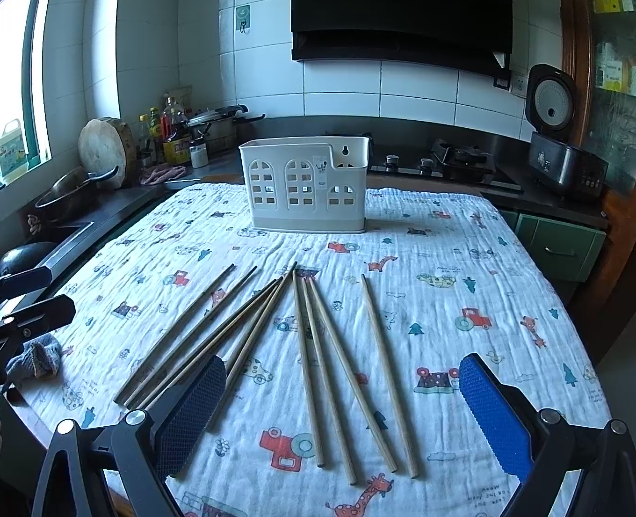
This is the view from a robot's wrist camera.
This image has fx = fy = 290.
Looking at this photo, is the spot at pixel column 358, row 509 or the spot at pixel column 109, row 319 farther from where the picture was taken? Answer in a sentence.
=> I'd go with the spot at pixel column 109, row 319.
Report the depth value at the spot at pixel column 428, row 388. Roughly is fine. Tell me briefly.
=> Close to 22 centimeters.
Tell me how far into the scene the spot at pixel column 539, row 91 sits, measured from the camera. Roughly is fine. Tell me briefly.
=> Estimated at 73 centimeters.
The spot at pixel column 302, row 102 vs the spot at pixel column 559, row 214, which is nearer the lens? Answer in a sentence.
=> That's the spot at pixel column 559, row 214.
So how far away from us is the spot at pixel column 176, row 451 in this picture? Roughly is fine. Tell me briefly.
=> Depth: 6 centimeters.
